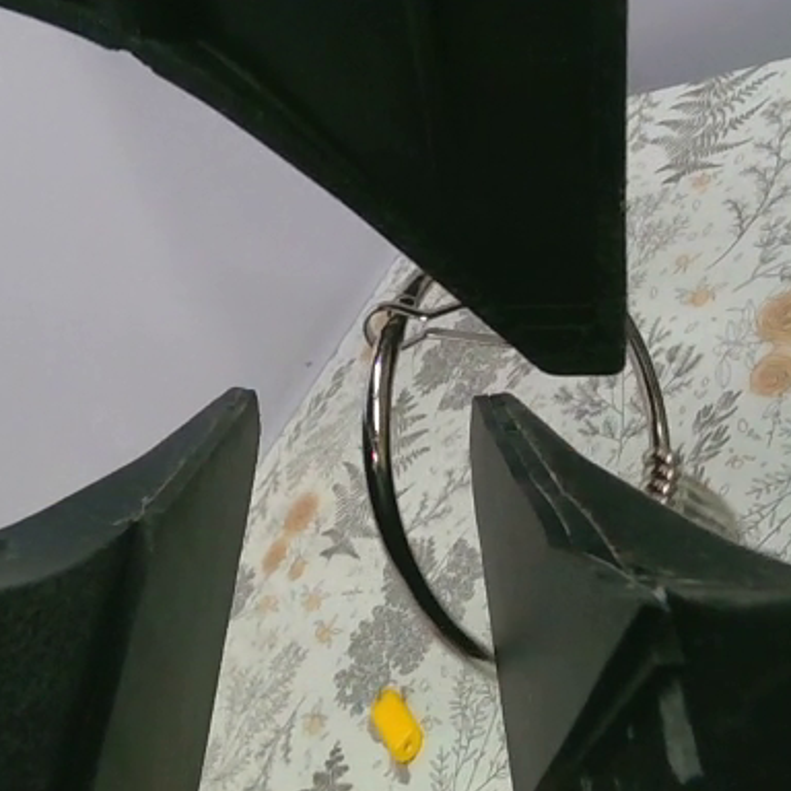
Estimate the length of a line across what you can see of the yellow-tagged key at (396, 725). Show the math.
True size ≈ 4.2 cm
Edges: (379, 695), (415, 757)
Size in the image = sqrt((415 - 379)^2 + (757 - 695)^2) = 72 px
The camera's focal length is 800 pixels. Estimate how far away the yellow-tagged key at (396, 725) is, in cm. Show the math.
Depth = focal length * true size / size in the image = 800 * 4.2 / 72 = 46.7 cm
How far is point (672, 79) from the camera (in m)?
0.752
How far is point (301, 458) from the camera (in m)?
0.737
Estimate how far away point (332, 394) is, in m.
0.774
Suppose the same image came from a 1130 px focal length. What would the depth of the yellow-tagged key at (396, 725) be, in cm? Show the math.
Depth = focal length * true size / size in the image = 1130 * 4.2 / 72 = 65.9 cm
